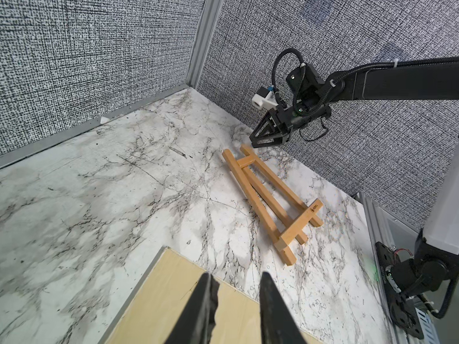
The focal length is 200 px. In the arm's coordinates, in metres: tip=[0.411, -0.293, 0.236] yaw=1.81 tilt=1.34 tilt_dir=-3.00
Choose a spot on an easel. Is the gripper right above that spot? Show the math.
Easel: at (250, 184)
Going straight down, the gripper lands: below the image
Offset right in the image ≈ 0.141 m
Offset up in the image ≈ 0.295 m
Image right, in the arm's axes = (cos(yaw), sin(yaw)) = (cos(1.81), sin(1.81)) = (-0.237, 0.972)
Image up, in the arm's axes = (-sin(yaw), cos(yaw)) = (-0.972, -0.237)
Move = offset right * image right + offset up * image up = 0.141 * (-0.237, 0.972) + 0.295 * (-0.972, -0.237) = (-0.320, 0.067) m
Target = tip + move = (0.411, -0.293) + (-0.320, 0.067) = (0.091, -0.226) m
Distance to move = sqrt((-0.320)^2 + 0.067^2) = 0.327 m
Lined up (within 0.02 m)? 0.327 >= 0.02, so no
